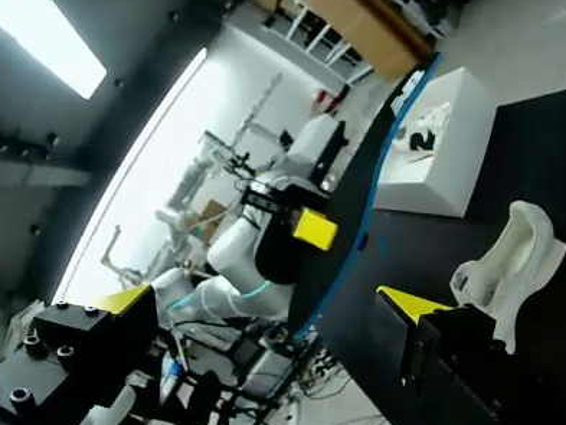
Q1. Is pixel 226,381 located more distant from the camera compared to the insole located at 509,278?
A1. Yes

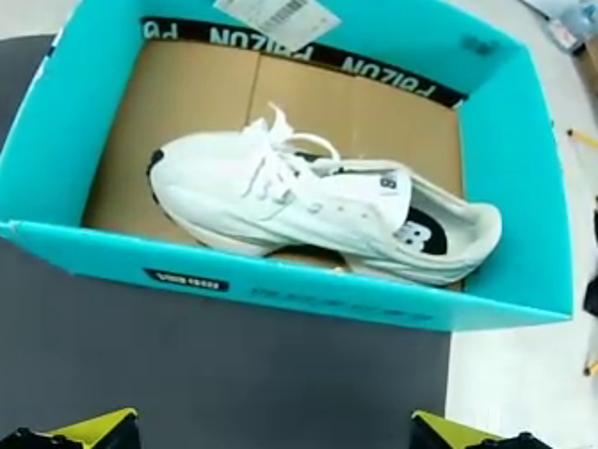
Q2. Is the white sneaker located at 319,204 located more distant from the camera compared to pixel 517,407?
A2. No

